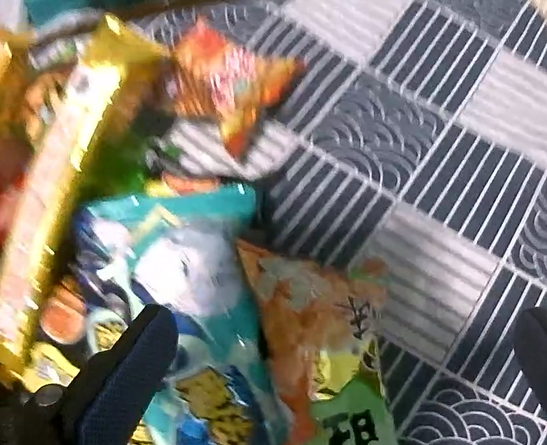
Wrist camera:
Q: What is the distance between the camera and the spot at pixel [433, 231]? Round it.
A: 0.22 m
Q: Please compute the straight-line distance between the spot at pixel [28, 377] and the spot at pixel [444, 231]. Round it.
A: 0.25 m
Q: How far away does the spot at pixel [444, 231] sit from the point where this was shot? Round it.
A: 0.22 m
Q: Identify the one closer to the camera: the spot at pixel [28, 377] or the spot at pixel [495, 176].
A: the spot at pixel [28, 377]
